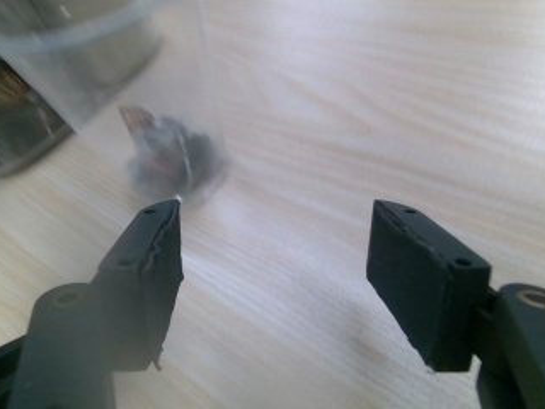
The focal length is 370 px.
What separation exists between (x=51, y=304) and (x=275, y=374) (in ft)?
0.31

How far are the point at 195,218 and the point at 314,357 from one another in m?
0.08

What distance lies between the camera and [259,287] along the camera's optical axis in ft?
0.49

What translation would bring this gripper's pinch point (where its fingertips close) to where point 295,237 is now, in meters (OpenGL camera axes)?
(0.010, -0.008, -0.047)

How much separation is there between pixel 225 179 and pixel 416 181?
0.09 m

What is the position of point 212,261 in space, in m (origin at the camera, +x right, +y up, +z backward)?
(-0.026, -0.024, -0.158)

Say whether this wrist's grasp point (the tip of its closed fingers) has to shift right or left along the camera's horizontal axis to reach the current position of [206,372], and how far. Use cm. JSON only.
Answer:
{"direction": "left", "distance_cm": 2.4}

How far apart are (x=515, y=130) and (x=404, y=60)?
6.7cm

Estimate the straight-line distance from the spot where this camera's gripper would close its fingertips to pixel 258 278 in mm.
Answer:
46

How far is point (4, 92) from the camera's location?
16.4 centimetres

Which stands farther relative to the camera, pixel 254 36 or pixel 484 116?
pixel 254 36

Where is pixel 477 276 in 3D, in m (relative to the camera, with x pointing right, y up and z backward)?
(0.038, -0.014, -0.073)

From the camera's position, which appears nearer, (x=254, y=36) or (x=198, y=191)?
(x=198, y=191)

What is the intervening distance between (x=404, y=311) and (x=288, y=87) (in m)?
0.15

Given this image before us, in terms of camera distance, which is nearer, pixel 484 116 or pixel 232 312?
pixel 232 312

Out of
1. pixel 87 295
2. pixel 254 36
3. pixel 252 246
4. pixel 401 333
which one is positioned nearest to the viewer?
pixel 87 295

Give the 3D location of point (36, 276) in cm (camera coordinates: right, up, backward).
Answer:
(-10.7, -3.3, -16.0)

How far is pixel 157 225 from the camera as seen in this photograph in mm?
83

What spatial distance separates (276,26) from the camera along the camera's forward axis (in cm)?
23.6

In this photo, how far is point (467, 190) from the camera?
0.538 feet

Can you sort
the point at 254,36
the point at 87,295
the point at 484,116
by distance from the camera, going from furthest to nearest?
the point at 254,36
the point at 484,116
the point at 87,295

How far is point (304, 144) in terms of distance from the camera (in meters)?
0.19

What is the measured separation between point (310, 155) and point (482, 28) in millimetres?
129

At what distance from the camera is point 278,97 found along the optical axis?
0.20 meters

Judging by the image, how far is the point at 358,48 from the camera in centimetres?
21.8

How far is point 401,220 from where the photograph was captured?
93 mm

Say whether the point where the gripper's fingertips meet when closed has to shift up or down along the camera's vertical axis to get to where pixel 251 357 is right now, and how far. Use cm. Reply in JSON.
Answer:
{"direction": "down", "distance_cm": 5.0}
